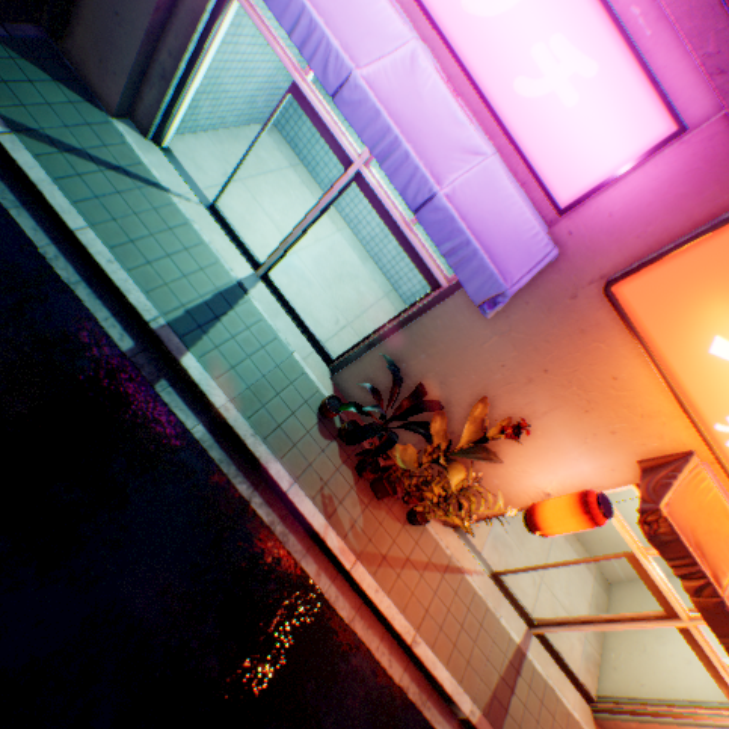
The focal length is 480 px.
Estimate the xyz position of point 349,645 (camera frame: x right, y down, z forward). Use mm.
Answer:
(-202, 3658, 6044)

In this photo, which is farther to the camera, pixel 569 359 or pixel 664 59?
pixel 569 359

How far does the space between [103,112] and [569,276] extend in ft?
21.8

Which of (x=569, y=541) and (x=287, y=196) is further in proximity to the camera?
(x=569, y=541)

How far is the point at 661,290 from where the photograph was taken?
4.84 meters

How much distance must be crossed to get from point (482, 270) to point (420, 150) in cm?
131

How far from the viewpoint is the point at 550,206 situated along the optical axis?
5370 millimetres

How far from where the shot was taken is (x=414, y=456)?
6690 mm

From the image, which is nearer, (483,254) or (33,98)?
(483,254)

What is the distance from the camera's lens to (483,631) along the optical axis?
746 centimetres

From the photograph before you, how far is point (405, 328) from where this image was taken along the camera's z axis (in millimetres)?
6578

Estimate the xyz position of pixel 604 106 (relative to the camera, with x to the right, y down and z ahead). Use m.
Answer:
(2.06, -2.21, 4.42)

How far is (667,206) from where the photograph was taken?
4683 millimetres

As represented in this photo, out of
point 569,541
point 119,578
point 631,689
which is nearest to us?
point 119,578

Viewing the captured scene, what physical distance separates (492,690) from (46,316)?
7956 mm

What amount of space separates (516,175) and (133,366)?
16.1 ft

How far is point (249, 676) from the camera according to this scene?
16.6 feet

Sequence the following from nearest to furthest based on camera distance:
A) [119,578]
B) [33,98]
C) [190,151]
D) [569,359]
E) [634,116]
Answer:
[634,116] → [119,578] → [569,359] → [33,98] → [190,151]

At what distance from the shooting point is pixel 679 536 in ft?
16.8

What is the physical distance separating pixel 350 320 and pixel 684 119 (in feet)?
17.3

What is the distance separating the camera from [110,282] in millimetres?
5899

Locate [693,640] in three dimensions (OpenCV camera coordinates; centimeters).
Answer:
(466, 394, 684)

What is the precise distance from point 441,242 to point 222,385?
329 centimetres
